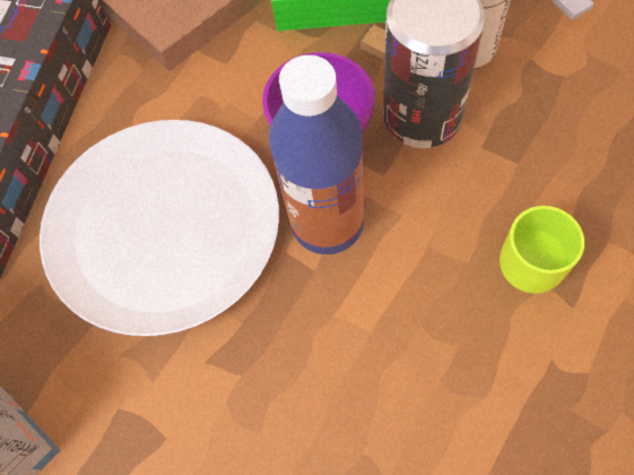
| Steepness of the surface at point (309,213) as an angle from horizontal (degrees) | 90° |
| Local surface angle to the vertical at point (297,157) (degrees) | 24° |
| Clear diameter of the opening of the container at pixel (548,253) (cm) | 4.7 centimetres |
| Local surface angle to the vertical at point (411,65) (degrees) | 0° |
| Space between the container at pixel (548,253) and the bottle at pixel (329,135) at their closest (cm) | 10.7 centimetres |
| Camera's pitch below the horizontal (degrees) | 65° |
